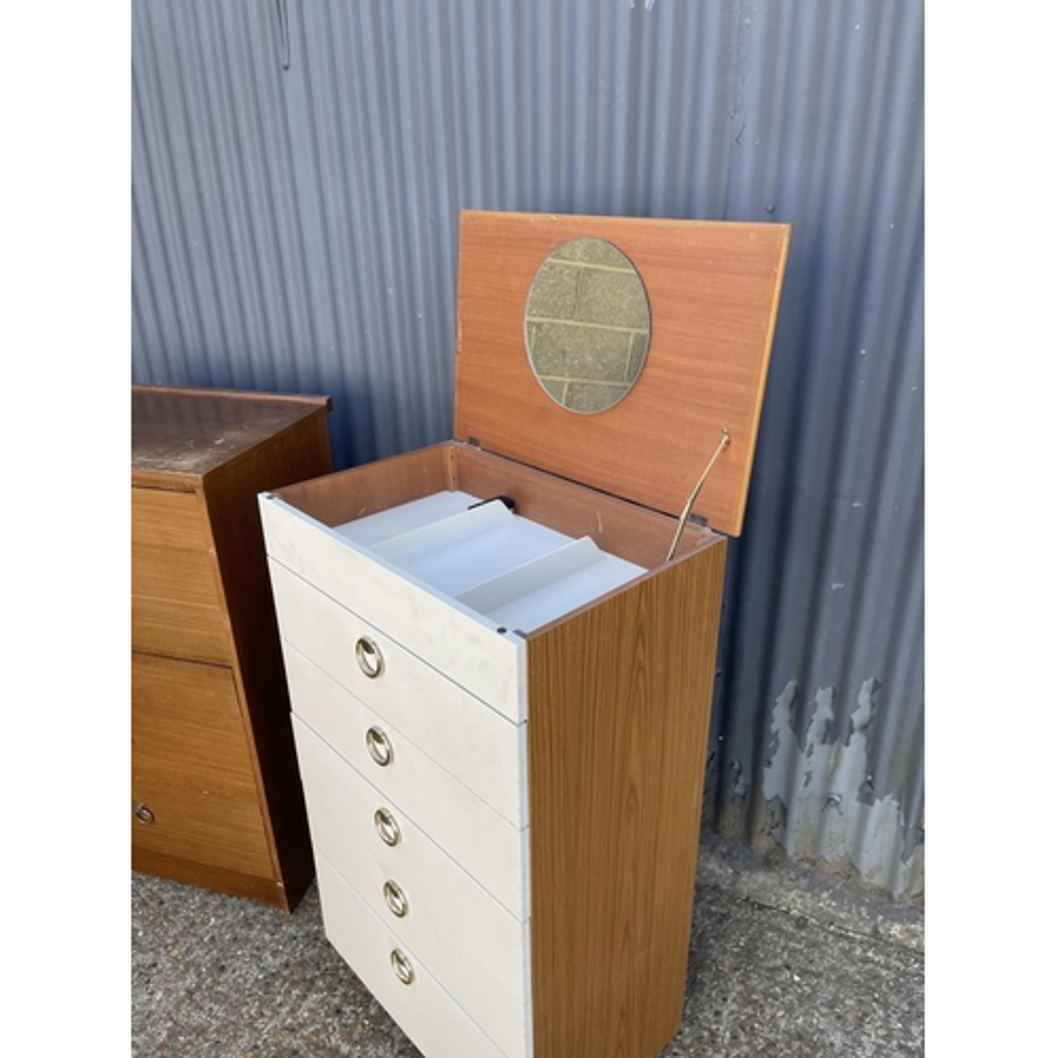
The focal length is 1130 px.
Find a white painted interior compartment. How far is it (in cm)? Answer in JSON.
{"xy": [491, 557], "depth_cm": 189.0}
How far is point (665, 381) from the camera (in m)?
1.786
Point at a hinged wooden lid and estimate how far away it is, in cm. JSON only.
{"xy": [676, 373], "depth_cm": 176.5}
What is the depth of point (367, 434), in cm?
256.9
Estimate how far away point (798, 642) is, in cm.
225.2
